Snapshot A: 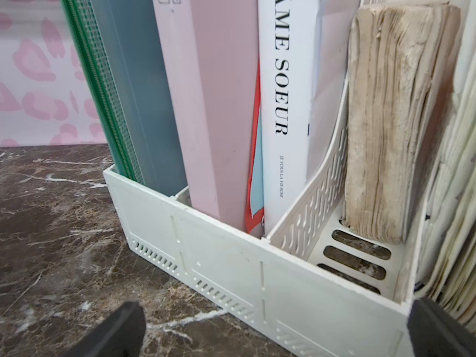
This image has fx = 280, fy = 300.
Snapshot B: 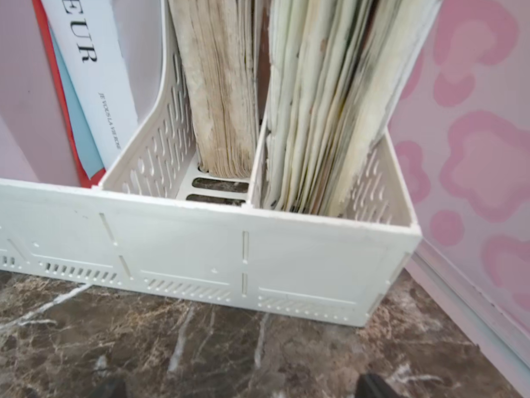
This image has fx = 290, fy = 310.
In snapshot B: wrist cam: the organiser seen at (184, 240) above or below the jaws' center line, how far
up 0.008 metres
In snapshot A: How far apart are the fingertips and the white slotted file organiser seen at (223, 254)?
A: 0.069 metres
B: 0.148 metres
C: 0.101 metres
C
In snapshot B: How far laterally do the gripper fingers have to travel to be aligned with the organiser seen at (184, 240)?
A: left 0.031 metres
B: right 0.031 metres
A
